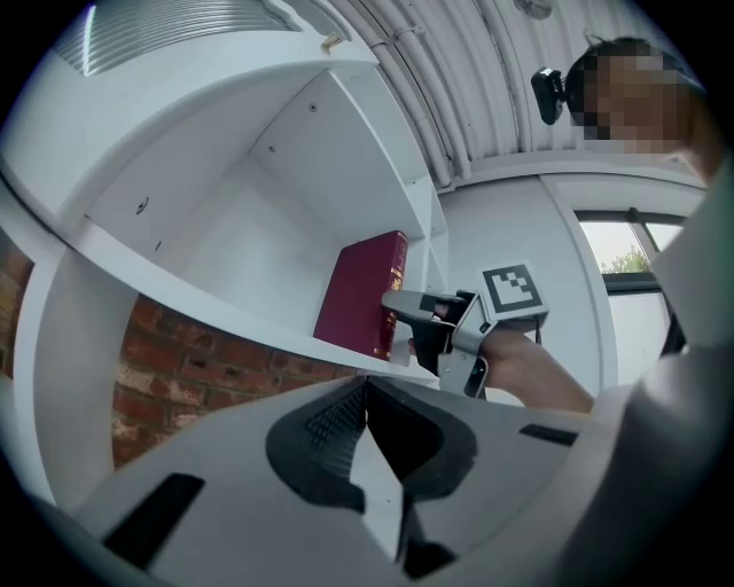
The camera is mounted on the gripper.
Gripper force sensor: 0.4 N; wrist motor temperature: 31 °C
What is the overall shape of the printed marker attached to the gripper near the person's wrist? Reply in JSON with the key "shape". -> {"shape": "square"}
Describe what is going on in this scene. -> A person with a pixelated face and a small black device on their head is using a hand-held gripper at a dark red item standing in a white shelving unit. Exposed brick shows below the shelf, and there is a window on the right. White pipes run along the ceiling.
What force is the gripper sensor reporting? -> 0.4 N
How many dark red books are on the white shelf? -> There is one dark red book on the shelf.
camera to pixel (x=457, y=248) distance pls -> 105.8 centimeters
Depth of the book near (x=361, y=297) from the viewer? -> 28.7 centimeters
